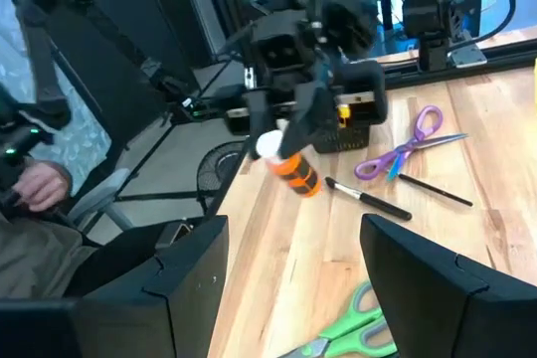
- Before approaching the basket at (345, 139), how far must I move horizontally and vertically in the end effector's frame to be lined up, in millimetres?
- Right by 107 millimetres, down by 73 millimetres
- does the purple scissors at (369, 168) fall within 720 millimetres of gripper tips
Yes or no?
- Yes
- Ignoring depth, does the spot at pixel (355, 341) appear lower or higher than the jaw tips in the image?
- Lower
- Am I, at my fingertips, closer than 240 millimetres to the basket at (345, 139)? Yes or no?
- No
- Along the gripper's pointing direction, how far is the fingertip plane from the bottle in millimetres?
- 199 millimetres
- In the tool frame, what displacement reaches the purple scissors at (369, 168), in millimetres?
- Right by 135 millimetres, down by 105 millimetres, forward by 368 millimetres
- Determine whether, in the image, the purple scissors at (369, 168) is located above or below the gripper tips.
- Above
